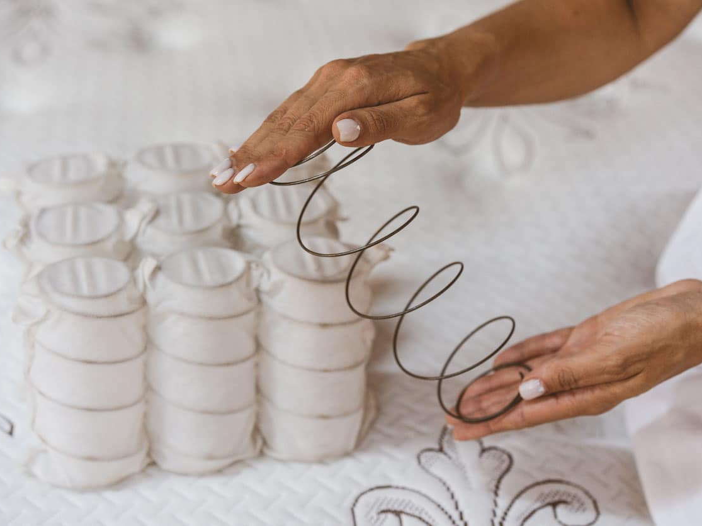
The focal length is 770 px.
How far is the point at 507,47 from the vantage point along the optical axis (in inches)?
25.4

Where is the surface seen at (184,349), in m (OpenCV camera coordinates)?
(-0.12, 0.06, 0.55)

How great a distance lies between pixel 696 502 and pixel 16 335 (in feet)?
1.90

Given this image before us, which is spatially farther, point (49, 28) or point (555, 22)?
point (49, 28)

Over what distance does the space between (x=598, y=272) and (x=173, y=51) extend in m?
0.59

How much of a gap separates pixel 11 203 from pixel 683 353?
2.18 feet

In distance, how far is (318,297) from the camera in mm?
558

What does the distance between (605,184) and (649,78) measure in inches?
8.1

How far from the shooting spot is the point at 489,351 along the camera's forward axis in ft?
2.40

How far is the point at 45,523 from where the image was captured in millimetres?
530

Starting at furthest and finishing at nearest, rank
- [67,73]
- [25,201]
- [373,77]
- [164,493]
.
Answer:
[67,73]
[25,201]
[164,493]
[373,77]

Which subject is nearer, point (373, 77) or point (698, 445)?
point (373, 77)

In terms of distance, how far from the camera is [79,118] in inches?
36.4

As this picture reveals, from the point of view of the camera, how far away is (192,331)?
1.77 feet

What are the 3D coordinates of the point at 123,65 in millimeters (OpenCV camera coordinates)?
(-286, -249, 969)

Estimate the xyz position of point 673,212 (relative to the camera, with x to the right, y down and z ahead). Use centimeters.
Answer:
(38, -6, 92)

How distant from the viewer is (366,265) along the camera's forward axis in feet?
1.93

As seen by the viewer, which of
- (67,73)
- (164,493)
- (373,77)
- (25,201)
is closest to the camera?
(373,77)

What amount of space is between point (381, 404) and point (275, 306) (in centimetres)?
16

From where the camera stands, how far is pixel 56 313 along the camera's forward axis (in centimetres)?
52

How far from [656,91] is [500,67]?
0.48 m

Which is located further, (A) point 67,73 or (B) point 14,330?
(A) point 67,73

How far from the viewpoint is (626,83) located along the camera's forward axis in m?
1.02
